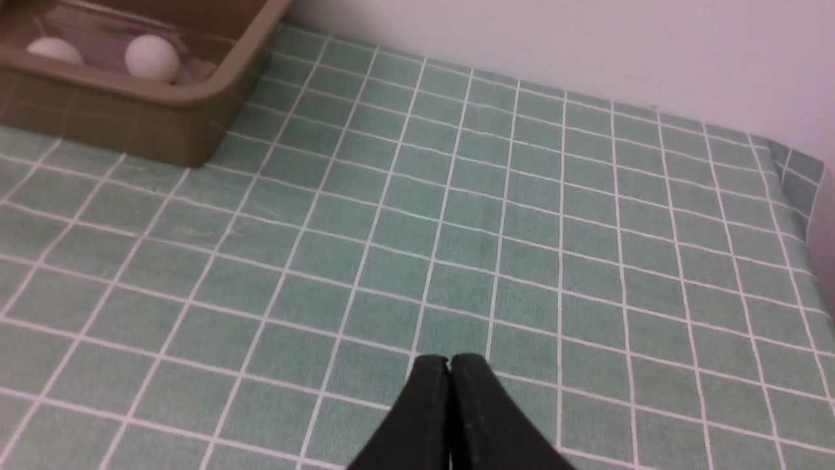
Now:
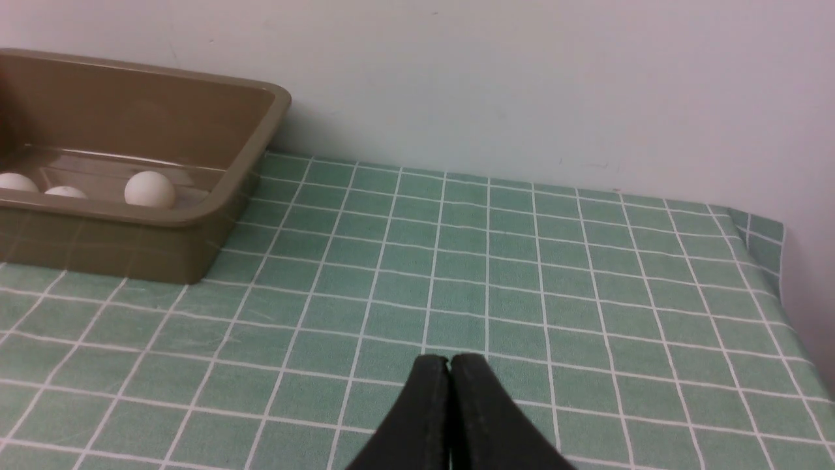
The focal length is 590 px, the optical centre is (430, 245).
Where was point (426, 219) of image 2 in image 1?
[447, 120]
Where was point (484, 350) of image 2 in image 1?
[494, 271]
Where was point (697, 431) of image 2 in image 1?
[702, 375]
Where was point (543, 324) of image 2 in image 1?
[558, 248]
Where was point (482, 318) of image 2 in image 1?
[496, 237]
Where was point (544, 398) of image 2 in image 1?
[550, 326]
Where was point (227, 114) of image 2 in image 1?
out of view
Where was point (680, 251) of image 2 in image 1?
[712, 183]
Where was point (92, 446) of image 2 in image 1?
[87, 333]
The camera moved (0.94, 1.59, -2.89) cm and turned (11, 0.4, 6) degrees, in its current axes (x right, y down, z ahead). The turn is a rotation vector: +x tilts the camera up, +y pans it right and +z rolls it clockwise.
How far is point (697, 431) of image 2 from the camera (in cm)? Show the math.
In image 1: (702, 375)
Lens distortion: small
With the camera's turn undone = (702, 375) rotated by (-11, -0.4, -6) degrees = (732, 468)
Disparity in y = 468 - 431 = 37 px
Pixels from centre = 468 - 245 = 223 px
Depth = (focal length × move down - pixels from centre × move ahead) / disparity = (590 × 1.59 - 223 × (-2.89)) / 37 = (938.1 - (-644.47)) / 37 = 1582.57 / 37 = 42.8 cm
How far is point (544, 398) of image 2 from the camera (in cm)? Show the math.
In image 1: (550, 326)
Lens distortion: small
With the camera's turn undone = (550, 326) rotated by (-11, -0.4, -6) degrees = (565, 432)
Disparity in y = 432 - 398 = 34 px
Pixels from centre = 432 - 245 = 187 px
Depth = (focal length × move down - pixels from centre × move ahead) / disparity = (590 × 1.59 - 187 × (-2.89)) / 34 = (938.1 - (-540.43)) / 34 = 1478.53 / 34 = 43.5 cm
